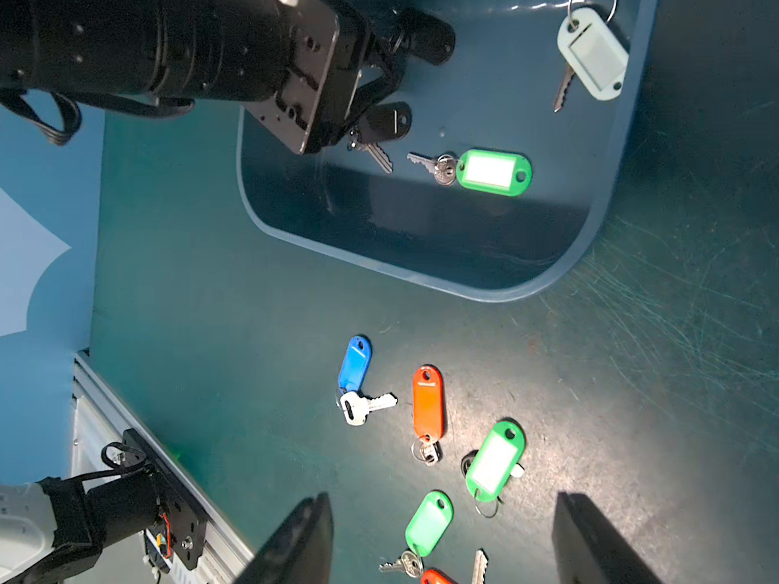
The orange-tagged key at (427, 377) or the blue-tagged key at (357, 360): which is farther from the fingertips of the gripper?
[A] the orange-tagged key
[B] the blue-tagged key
B
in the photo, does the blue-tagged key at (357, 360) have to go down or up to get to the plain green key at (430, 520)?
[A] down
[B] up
A
